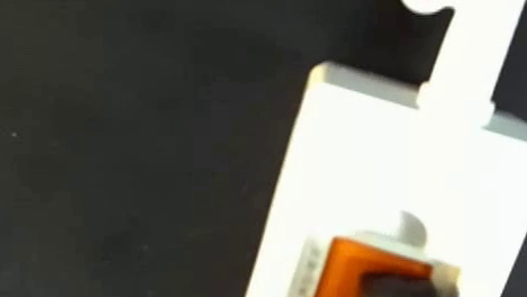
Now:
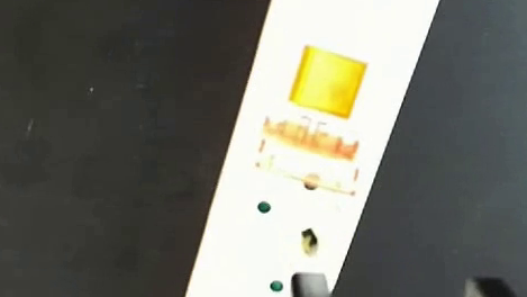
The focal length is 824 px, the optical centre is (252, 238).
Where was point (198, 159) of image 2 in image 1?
out of view
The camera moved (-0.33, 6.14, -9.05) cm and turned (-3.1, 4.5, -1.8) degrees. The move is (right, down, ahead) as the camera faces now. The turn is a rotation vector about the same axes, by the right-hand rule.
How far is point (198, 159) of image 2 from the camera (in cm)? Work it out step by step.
Same point in image 1: out of view, so can't triangulate
Estimated depth ≈ 31.9 cm
